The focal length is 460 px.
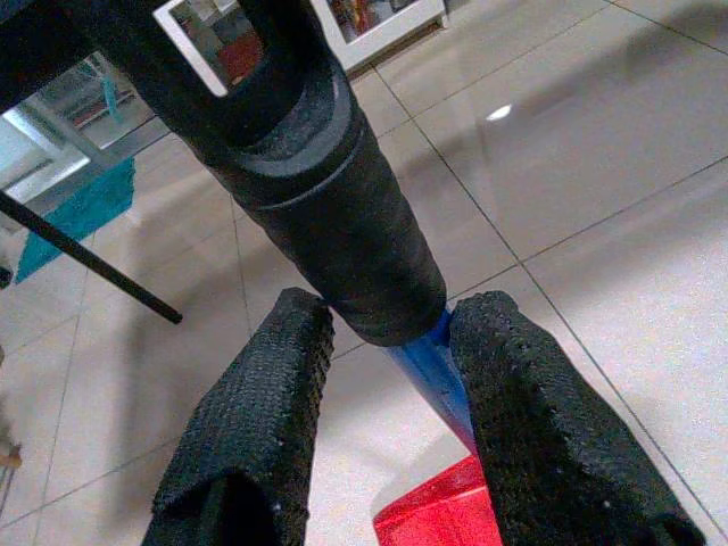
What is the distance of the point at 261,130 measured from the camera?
62 mm

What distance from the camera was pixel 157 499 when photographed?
57 millimetres

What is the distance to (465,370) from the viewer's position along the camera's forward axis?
0.088 m

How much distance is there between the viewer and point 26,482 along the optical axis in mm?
1035

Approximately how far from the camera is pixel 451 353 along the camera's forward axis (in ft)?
0.326

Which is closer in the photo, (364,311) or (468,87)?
(364,311)

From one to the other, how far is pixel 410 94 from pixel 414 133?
15.7cm

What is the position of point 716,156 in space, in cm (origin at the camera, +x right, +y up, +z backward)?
(57.2, 18.3, -74.0)

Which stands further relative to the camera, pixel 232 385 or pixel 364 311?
pixel 364 311

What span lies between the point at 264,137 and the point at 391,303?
0.041m

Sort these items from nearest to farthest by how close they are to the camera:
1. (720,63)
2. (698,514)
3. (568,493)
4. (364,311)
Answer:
(568,493) → (364,311) → (698,514) → (720,63)

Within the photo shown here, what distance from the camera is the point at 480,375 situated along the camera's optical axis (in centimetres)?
8.1

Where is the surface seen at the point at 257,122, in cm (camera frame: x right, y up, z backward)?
(-1.4, 2.0, -6.1)

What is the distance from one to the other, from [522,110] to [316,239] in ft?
3.320

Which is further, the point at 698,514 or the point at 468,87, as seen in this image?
the point at 468,87

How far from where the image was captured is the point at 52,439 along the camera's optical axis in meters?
1.073

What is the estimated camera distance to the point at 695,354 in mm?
606

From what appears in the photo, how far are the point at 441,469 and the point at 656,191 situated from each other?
566 millimetres

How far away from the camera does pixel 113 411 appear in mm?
1028

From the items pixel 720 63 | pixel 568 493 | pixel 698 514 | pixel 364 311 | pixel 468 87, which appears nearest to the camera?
pixel 568 493

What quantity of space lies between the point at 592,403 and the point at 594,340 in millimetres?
687

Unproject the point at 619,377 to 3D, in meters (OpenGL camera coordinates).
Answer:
(0.354, -0.150, -0.631)

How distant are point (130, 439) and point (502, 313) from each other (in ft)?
3.518
